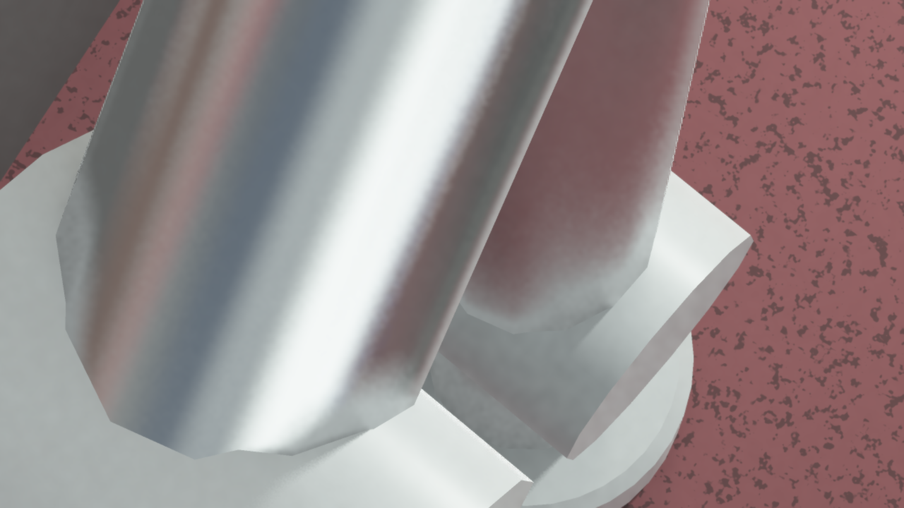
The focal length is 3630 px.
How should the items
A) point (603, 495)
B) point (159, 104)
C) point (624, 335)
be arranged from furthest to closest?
1. point (603, 495)
2. point (624, 335)
3. point (159, 104)

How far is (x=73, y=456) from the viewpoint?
0.470 meters

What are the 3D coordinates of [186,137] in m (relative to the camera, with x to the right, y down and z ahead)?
(-0.034, -0.015, 0.457)

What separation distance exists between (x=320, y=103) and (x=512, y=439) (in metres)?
0.530

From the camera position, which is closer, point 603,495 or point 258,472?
point 258,472

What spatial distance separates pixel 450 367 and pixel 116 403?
465 millimetres

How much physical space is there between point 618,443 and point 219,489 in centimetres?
52.3

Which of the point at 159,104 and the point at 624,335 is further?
the point at 624,335

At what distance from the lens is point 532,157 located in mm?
694

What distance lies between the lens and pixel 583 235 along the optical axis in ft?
2.475

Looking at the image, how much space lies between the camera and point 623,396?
2.875ft

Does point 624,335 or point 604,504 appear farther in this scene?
point 604,504

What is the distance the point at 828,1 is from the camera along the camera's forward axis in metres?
1.055

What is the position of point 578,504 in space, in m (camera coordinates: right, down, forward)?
(0.034, 0.068, 0.984)

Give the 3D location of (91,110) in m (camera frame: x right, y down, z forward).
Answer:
(-0.104, -0.041, 1.044)

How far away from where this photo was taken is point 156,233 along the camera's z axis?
0.462 m

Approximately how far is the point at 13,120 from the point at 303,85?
57.7 cm

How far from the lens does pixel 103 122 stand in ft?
1.548

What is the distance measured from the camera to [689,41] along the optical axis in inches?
25.89

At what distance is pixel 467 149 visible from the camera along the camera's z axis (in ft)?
1.502

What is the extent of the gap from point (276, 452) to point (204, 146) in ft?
0.142

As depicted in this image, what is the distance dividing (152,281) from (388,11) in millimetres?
50

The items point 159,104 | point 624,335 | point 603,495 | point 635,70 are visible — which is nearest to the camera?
point 159,104
